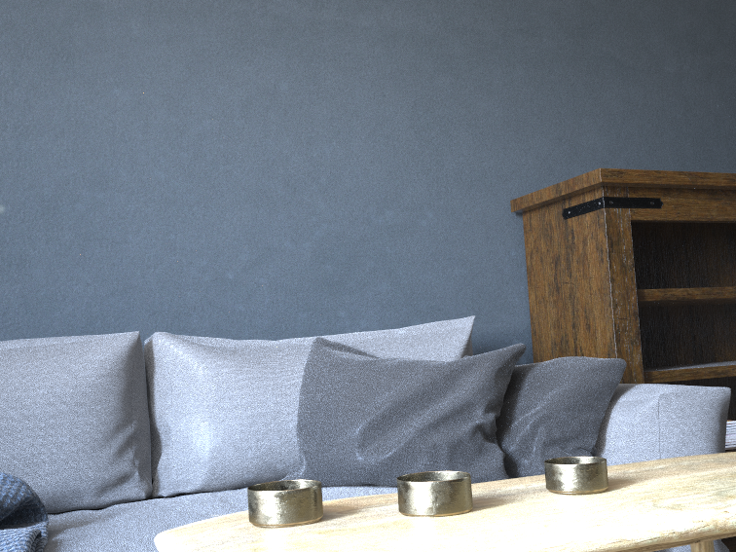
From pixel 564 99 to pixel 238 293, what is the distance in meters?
1.30

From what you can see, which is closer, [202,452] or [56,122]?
[202,452]

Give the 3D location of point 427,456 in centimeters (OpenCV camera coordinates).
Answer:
(12, 37, 176)

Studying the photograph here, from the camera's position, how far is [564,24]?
292cm

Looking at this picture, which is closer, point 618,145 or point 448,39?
point 448,39

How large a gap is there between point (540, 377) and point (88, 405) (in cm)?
99

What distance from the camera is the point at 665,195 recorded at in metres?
2.45

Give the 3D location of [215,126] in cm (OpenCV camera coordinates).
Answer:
(-42, -42, 241)

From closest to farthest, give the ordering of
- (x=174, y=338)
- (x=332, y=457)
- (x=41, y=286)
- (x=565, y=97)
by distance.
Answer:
(x=332, y=457), (x=174, y=338), (x=41, y=286), (x=565, y=97)

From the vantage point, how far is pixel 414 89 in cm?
267

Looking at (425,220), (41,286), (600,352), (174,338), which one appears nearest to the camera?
(174,338)

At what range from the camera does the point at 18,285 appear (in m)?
2.17

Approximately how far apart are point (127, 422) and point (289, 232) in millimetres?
768

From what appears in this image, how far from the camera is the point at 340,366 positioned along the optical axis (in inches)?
76.2

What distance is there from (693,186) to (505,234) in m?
0.58

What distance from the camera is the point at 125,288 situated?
2.27 meters

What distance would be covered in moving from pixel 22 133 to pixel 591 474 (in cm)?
183

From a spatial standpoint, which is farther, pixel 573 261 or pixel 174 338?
pixel 573 261

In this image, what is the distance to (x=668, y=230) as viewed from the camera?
2934 mm

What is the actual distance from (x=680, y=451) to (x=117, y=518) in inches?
45.4

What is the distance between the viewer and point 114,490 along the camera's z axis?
1.86 metres

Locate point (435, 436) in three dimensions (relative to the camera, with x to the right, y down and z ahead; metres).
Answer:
(0.14, 0.33, 1.78)

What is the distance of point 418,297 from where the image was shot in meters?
2.59
